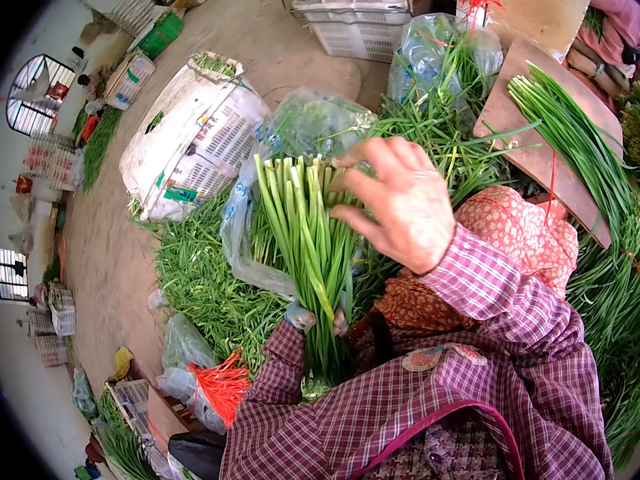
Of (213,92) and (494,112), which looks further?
(213,92)

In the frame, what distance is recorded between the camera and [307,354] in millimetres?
386

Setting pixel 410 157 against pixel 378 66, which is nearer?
pixel 410 157

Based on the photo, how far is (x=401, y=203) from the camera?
183 millimetres

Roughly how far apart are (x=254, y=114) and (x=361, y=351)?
0.837m

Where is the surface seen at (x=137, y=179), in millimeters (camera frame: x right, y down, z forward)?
(-665, -211, 687)

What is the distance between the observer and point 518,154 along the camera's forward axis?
324mm

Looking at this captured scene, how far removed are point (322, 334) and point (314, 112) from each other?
0.546 m

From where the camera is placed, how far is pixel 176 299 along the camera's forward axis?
40.35 inches

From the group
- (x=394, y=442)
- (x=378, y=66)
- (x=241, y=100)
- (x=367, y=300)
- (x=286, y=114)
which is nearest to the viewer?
(x=394, y=442)

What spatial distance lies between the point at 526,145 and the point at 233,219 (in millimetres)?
756

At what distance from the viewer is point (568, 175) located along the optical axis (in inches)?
11.30

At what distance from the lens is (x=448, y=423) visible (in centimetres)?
16.0

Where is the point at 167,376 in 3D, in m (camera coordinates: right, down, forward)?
(-0.711, 0.616, 0.833)

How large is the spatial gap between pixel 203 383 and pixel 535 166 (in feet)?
3.824

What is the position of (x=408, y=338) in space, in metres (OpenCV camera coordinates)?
(0.148, 0.170, 0.379)

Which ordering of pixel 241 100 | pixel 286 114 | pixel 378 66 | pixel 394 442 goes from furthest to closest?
pixel 378 66 → pixel 241 100 → pixel 286 114 → pixel 394 442

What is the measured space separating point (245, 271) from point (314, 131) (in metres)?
0.435

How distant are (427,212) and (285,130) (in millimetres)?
504

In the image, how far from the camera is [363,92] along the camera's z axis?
840 mm

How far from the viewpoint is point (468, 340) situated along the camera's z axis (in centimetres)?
31.4

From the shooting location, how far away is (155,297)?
114.0 cm

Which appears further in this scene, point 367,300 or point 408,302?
point 367,300
